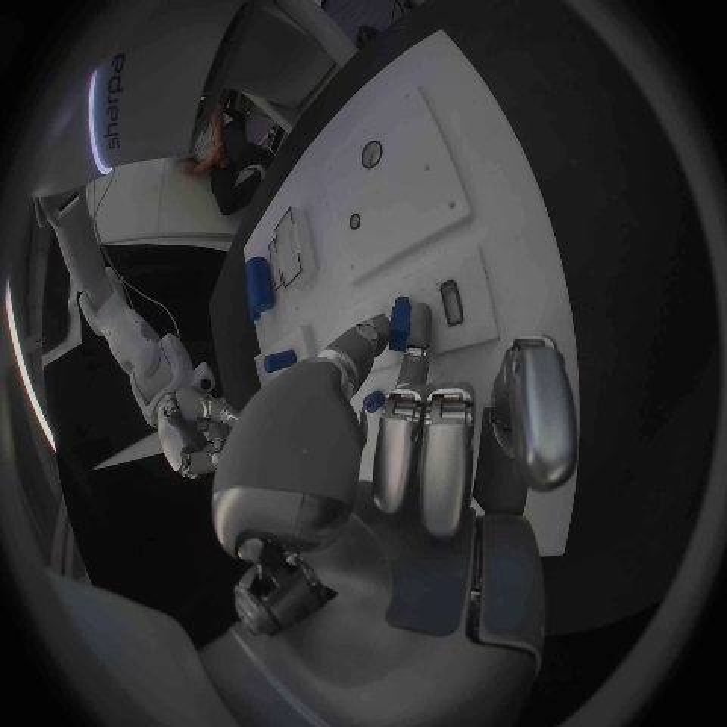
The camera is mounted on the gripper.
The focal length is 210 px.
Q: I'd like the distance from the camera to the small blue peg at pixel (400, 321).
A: About 13.2 centimeters.
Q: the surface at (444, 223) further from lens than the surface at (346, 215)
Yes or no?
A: No.
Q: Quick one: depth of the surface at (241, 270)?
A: About 34.0 centimeters.
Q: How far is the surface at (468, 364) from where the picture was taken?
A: About 13.7 centimeters.
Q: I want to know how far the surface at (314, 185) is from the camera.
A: About 19.6 centimeters.
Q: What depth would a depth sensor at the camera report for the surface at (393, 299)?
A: About 15.5 centimeters.
